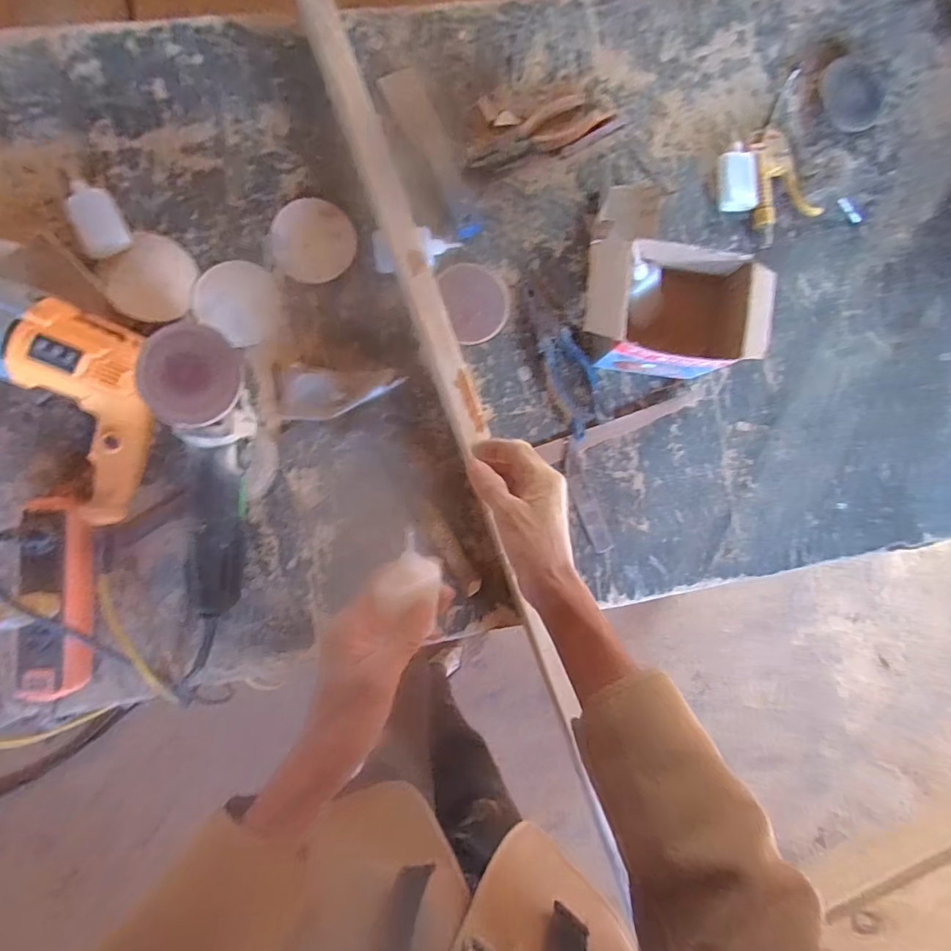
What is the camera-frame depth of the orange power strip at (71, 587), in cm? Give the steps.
Opposite edges: (64, 497), (53, 701)
Actual span across the line of sight ≈ 21.4 cm
Span in the image = √((64 − 53)² + (701 − 497)²) = 204 px
Focal length ≈ 480 px
Distance from the camera = focal length × actual span / span in the image = 480 × 21.4 / 204 = 50.4 cm
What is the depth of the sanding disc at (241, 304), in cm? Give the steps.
Opposite edges: (190, 306), (282, 306)
Actual span across the line of sight ≈ 10.5 cm
Span in the image = 282 − 190 = 92 px
Distance from the camera = focal length × actual span / span in the image = 480 × 10.5 / 92 = 54.8 cm
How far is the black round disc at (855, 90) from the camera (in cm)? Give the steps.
Opposite edges: (851, 56), (851, 134)
Actual span across the line of sight ≈ 9.8 cm
Span in the image = 134 − 56 = 78 px
Distance from the camera = focal length × actual span / span in the image = 480 × 9.8 / 78 = 60.3 cm
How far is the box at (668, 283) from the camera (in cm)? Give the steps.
Opposite edges: (656, 187), (656, 377)
Actual span across the line of sight ≈ 21.3 cm
Span in the image = 377 − 187 = 190 px
Distance from the camera = focal length × actual span / span in the image = 480 × 21.3 / 190 = 53.8 cm
